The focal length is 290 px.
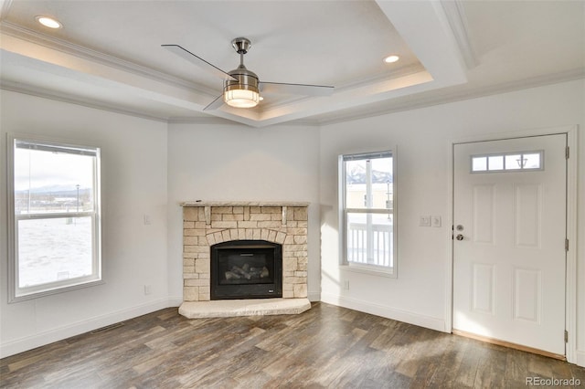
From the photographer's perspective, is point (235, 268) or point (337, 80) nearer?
point (337, 80)

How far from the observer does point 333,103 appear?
3.23 meters

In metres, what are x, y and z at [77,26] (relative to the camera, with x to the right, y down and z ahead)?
(-1.52, -1.19, 2.05)

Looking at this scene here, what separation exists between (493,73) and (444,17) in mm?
1293

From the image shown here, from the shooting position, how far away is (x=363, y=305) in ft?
12.7

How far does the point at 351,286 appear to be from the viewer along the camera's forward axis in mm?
3990

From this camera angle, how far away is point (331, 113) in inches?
151

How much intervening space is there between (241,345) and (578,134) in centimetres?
378

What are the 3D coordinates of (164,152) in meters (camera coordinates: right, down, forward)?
(-1.79, -0.60, 4.07)

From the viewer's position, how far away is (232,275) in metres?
4.21

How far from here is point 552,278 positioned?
109 inches

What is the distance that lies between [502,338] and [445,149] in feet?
6.77

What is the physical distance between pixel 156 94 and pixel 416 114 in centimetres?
289

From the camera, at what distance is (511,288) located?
295cm

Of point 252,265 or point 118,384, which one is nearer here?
point 118,384

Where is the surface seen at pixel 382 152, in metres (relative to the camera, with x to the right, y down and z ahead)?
(1.16, -0.55, 3.75)

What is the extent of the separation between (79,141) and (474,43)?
395 cm

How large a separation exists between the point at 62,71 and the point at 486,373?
14.4ft

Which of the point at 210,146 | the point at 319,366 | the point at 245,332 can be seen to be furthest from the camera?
the point at 210,146

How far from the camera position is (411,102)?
134 inches

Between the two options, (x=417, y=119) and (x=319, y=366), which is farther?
(x=417, y=119)

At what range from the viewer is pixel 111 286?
139 inches

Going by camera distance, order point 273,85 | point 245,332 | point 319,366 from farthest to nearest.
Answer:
point 245,332, point 319,366, point 273,85
